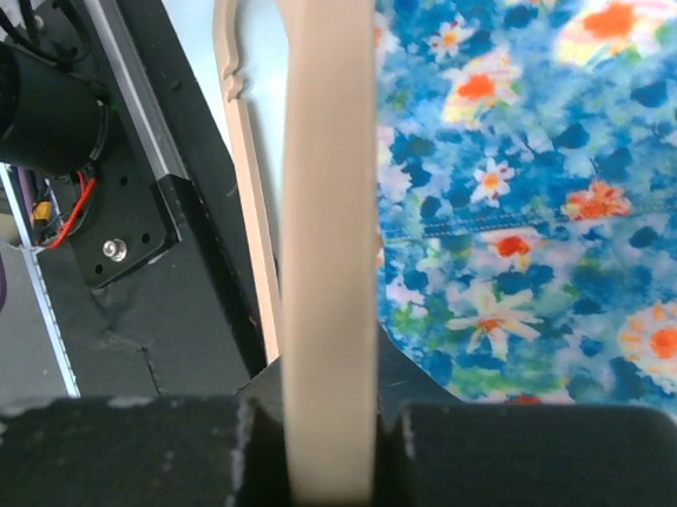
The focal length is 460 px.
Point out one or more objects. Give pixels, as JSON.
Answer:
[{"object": "hanger", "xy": [327, 217]}]

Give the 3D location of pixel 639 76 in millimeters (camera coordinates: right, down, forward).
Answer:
(122, -72, 183)

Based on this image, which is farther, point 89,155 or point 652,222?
point 89,155

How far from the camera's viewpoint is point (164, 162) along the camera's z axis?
0.286 meters

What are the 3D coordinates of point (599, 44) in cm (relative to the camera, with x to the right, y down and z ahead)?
(10.9, -8.7, 18.9)

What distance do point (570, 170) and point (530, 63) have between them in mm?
51

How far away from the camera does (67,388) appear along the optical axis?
0.298m

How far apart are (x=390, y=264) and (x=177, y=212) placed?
0.444ft

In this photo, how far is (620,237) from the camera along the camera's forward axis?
196 millimetres

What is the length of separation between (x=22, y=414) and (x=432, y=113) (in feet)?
0.701

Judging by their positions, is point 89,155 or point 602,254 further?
point 89,155

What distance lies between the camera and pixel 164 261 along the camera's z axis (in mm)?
279

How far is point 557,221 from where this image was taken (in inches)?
8.09

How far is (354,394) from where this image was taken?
4.3 cm

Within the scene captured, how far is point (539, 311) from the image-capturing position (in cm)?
20.3

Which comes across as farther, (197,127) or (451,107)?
(197,127)

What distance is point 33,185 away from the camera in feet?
1.097

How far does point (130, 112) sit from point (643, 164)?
0.284m
